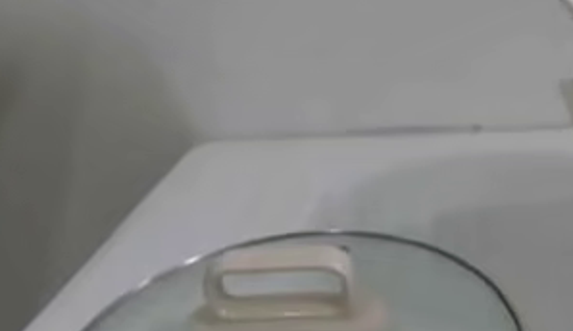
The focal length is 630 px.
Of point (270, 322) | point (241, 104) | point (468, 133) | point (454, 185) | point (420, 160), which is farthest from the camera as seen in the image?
point (241, 104)

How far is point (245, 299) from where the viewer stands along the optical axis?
37.4 centimetres

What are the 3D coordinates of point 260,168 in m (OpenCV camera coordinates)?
(-0.024, 0.004, 0.672)

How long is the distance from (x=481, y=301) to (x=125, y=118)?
1.687 ft

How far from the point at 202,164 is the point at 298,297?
355mm

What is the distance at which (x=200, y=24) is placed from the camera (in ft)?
2.369

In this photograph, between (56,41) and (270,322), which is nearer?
(270,322)

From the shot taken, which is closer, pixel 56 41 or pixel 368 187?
pixel 368 187

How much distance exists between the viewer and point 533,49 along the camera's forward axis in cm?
64.8

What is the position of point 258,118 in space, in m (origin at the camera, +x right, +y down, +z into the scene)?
(-0.028, -0.052, 0.750)

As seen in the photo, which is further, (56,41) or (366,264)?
(56,41)

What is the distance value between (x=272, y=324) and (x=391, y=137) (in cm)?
38.1

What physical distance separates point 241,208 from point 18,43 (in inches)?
13.96

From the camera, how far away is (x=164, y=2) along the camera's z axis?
2.373 ft

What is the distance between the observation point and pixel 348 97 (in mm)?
715

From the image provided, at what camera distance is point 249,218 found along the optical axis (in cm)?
57.1

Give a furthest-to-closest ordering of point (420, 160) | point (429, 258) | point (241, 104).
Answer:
point (241, 104) > point (420, 160) > point (429, 258)

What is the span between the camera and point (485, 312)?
0.389 metres

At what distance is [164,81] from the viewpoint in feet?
2.485

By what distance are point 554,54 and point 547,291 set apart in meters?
0.333

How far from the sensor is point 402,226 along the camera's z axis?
51.7cm

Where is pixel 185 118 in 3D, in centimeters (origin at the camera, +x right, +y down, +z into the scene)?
(-11.1, -5.2, 77.0)

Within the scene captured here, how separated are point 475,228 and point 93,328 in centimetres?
29.0
